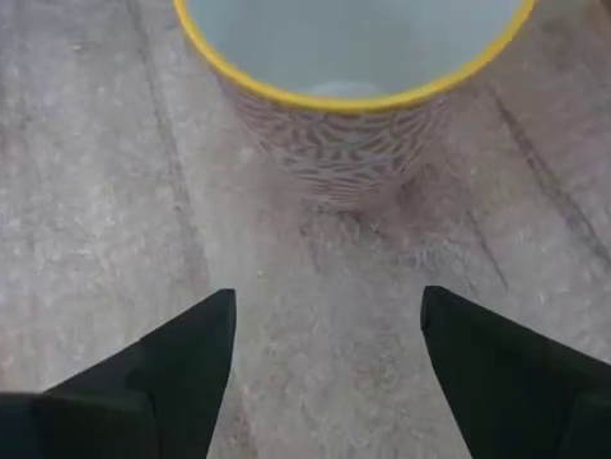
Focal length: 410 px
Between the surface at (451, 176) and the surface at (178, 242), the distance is 128 mm.
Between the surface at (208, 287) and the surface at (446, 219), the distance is 109 mm.
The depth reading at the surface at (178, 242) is 187 mm.
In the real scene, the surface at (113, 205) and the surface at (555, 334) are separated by 202 mm, point to point.
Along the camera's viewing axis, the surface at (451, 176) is 190 mm out.
